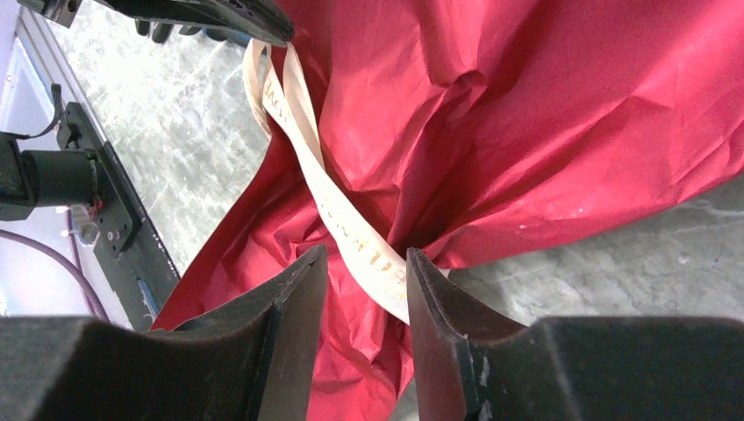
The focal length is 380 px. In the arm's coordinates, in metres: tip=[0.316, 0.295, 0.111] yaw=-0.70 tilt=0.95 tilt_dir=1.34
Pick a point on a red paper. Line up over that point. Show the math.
Red paper: pixel (531, 120)
Spot straight below the gripper: (412, 243)
Error right in the picture ≈ 0.052 m
Error up in the picture ≈ 0.055 m
Picture right, in the arm's axes = (cos(yaw), sin(yaw)) = (cos(-0.70), sin(-0.70)) = (0.765, -0.644)
Picture up, in the arm's axes = (-sin(yaw), cos(yaw)) = (0.644, 0.765)
Move = error right × picture right + error up × picture up = 0.052 × (0.765, -0.644) + 0.055 × (0.644, 0.765) = (0.075, 0.009) m
Target = tip + move = (0.316, 0.295) + (0.075, 0.009) = (0.391, 0.304) m
Distance to move = √(0.075² + 0.009²) = 0.076 m
Lined up before the move (within 0.02 m)? 0.076 ≥ 0.02, so no
